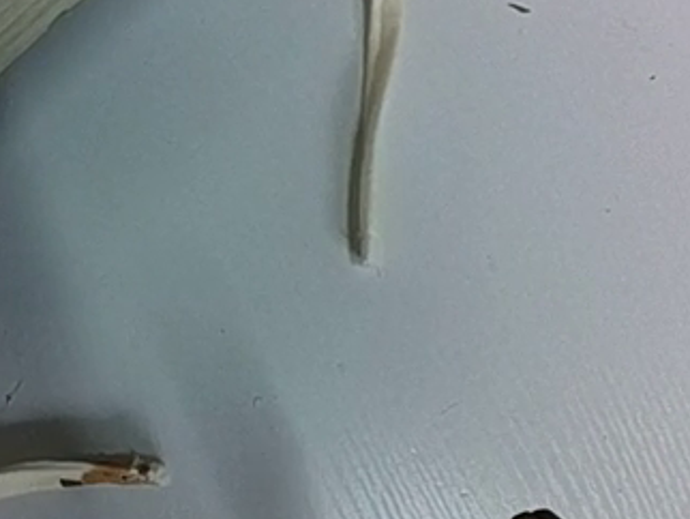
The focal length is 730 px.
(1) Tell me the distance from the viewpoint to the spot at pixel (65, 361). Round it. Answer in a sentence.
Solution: Its depth is about 0.20 m.
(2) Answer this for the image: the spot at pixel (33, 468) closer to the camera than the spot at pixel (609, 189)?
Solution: Yes
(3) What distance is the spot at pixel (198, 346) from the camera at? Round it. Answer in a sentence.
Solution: I'd estimate 0.21 m.
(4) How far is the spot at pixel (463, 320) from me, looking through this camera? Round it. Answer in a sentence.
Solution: It's 0.22 m away.
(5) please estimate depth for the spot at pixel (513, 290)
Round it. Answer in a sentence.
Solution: The camera is 0.22 m from the spot at pixel (513, 290).
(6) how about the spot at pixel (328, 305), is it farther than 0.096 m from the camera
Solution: Yes
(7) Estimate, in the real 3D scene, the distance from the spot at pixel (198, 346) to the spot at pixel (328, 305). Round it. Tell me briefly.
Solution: Straight line: 0.04 m.
